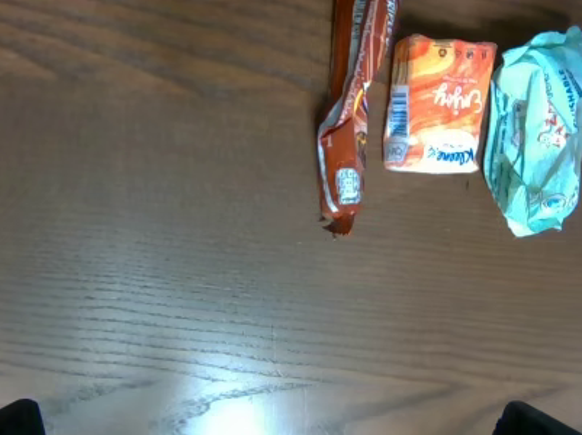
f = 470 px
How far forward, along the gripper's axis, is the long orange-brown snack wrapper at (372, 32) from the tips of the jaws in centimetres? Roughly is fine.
Looking down the gripper's axis, the fingertips are behind the long orange-brown snack wrapper at (372, 32) by 20 centimetres.

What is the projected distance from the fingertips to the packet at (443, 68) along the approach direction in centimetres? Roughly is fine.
The remaining forward travel before the fingers are even with the packet at (443, 68) is 21 centimetres.

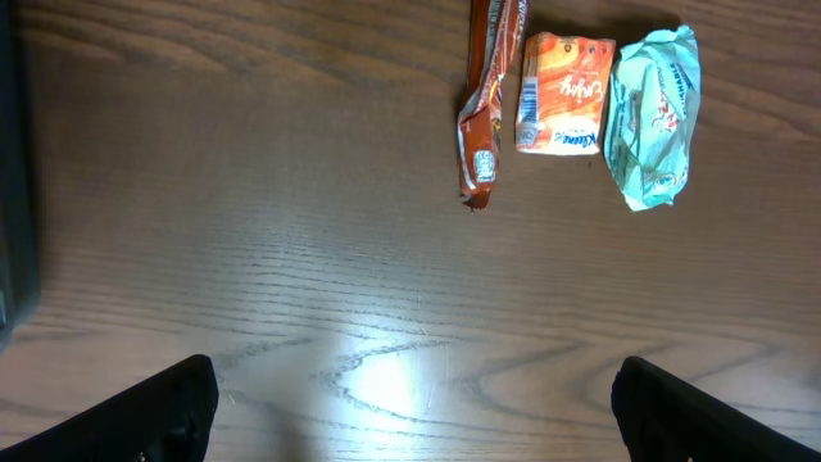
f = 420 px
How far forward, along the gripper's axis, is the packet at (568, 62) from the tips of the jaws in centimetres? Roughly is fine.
Looking down the gripper's axis, the fingertips are behind the packet at (568, 62) by 21 centimetres.

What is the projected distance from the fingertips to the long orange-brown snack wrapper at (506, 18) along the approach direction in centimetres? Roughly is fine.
The remaining forward travel before the fingers are even with the long orange-brown snack wrapper at (506, 18) is 20 centimetres.

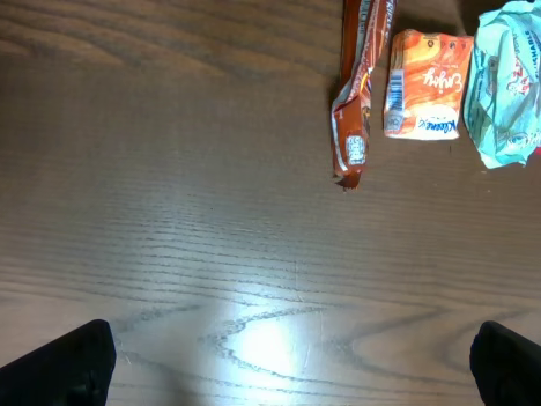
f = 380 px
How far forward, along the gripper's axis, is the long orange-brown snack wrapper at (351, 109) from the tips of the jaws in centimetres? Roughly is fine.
Looking down the gripper's axis, the fingertips are behind the long orange-brown snack wrapper at (351, 109) by 19 centimetres.

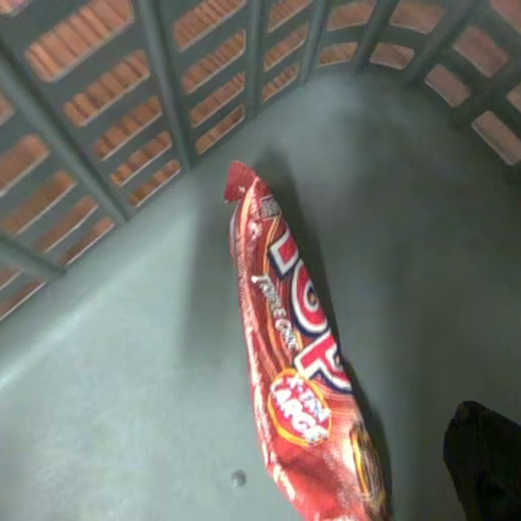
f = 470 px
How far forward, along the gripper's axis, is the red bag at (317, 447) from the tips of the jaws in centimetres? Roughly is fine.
Looking down the gripper's axis, the fingertips are behind the red bag at (317, 447) by 6 centimetres.

